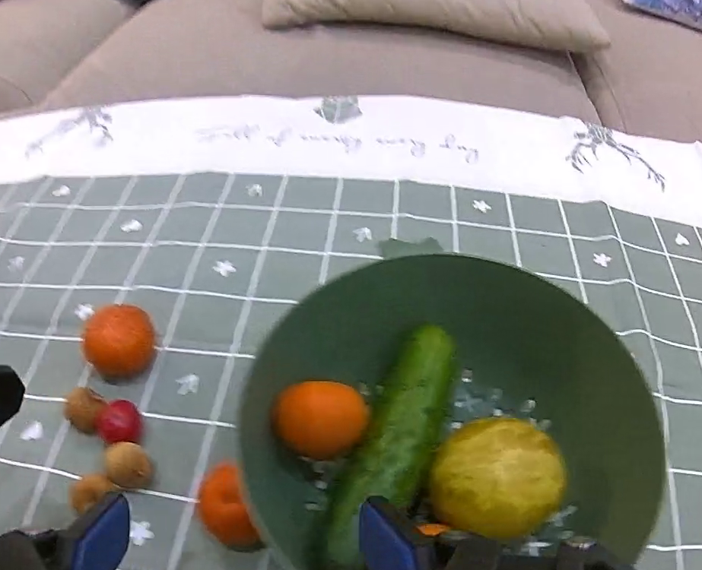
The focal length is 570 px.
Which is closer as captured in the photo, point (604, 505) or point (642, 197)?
point (604, 505)

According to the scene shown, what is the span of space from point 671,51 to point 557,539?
0.786 m

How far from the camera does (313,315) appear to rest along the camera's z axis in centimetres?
28.5

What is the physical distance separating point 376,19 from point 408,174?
1.049 ft

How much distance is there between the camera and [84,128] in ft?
1.912

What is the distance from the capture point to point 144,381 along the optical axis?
344mm

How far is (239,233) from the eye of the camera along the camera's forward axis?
1.442 ft

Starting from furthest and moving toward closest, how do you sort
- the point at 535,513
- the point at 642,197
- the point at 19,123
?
the point at 19,123 > the point at 642,197 > the point at 535,513

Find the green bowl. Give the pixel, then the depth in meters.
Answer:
(614,348), 0.270 meters

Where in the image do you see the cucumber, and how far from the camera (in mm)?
(395, 436), 263 mm

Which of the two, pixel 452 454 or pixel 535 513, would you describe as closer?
pixel 535 513

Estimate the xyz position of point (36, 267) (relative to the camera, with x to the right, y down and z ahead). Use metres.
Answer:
(-0.257, -0.021, 0.423)

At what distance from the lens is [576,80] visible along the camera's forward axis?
2.227 feet

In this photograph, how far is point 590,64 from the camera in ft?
2.302

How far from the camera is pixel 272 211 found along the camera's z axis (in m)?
0.459

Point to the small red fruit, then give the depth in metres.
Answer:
(119, 419), 0.300 metres

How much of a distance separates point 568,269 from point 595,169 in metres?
0.155

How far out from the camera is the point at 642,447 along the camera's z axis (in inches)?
9.54

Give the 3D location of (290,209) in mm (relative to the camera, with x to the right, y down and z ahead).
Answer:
(-48, -62, 461)

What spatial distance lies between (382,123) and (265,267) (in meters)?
0.228

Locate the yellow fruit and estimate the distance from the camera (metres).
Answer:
(497, 478), 0.239 metres
